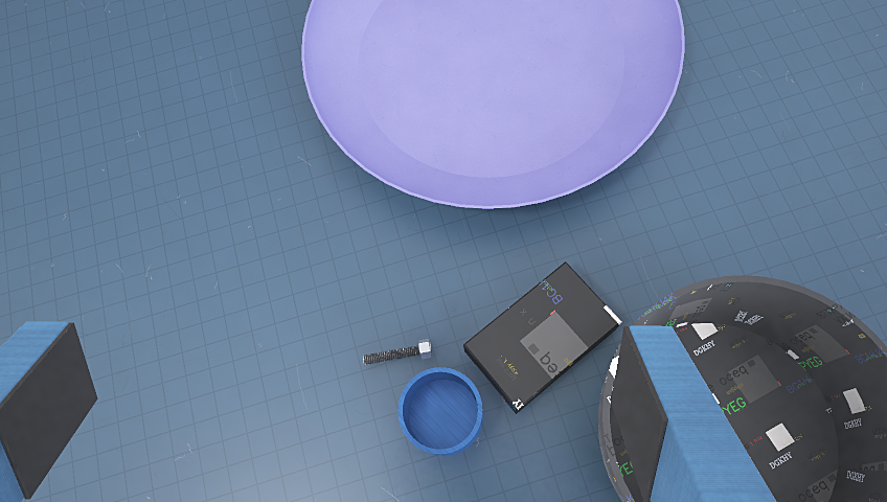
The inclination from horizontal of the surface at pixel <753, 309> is 83 degrees.
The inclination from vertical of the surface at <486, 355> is 90 degrees.
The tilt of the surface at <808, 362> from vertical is 9 degrees.
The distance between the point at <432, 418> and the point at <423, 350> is 30 mm.
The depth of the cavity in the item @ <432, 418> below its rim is 22 mm.
